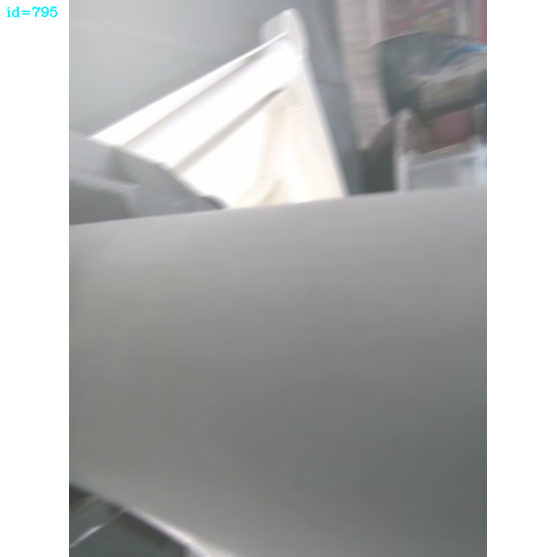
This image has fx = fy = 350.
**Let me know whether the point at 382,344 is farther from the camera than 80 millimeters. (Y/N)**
N

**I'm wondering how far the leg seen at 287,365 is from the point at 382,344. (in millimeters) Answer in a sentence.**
That's roughly 12 millimeters.

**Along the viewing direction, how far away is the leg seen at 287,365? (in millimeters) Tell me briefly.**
Looks like 44 millimeters.

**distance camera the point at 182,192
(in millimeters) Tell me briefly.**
Roughly 73 millimeters from the viewpoint.

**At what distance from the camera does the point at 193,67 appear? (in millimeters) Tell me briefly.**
About 275 millimeters.

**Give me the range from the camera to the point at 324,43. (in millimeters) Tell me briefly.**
Somewhere near 528 millimeters.

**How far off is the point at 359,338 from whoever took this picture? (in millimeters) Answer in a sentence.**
Its depth is about 41 millimeters.

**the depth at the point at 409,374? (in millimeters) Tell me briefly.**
Maybe 39 millimeters.

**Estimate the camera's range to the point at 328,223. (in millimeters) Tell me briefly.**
Roughly 48 millimeters from the viewpoint.

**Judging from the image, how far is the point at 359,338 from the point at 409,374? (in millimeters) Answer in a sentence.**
I'd say 7 millimeters.

